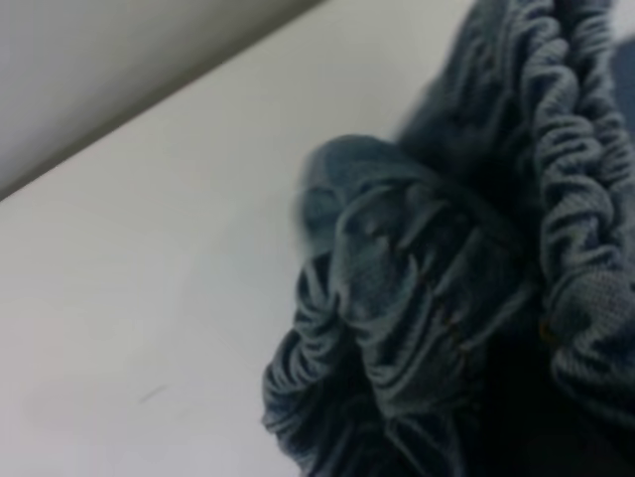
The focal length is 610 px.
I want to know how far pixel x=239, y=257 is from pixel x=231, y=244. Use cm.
Roughly 0.8 centimetres.

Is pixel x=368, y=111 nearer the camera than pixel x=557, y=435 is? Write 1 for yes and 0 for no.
0

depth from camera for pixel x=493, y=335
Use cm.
Roughly 11.9 centimetres.

